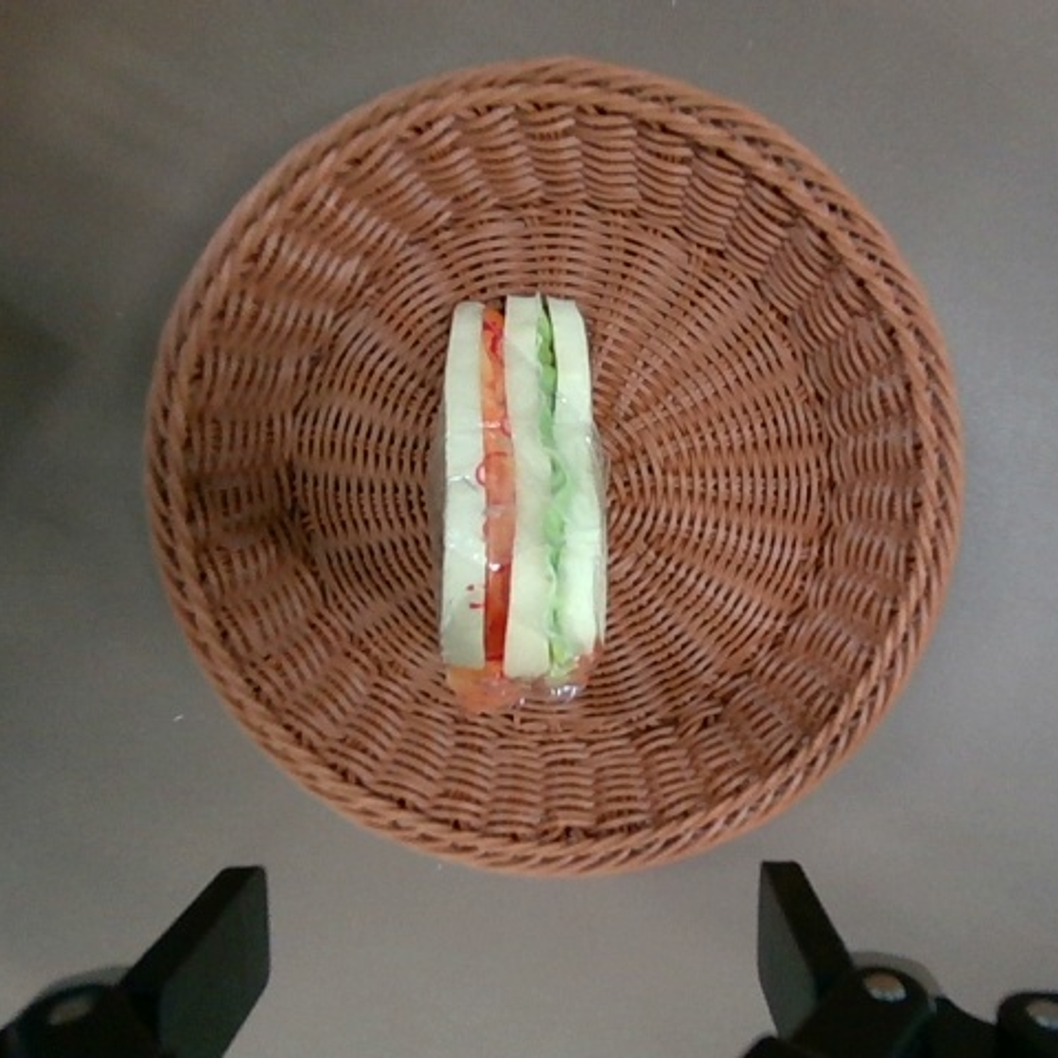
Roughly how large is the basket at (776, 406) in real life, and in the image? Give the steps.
Physical size ≈ 29.1 cm
Edge pixels: (487, 67), (621, 869)
Apparent size = √((621 - 487)² + (869 - 67)²) = 813 px
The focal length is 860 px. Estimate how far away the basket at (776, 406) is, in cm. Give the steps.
Depth = focal length · physical size / apparent size = 860 · 29.1 / 813 = 30.8 cm
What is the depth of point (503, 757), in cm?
35.8
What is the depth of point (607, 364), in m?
0.33
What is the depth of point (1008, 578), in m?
0.37
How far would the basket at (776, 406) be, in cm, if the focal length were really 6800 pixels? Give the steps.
Depth = focal length · physical size / apparent size = 6800 · 29.1 / 813 = 243.4 cm
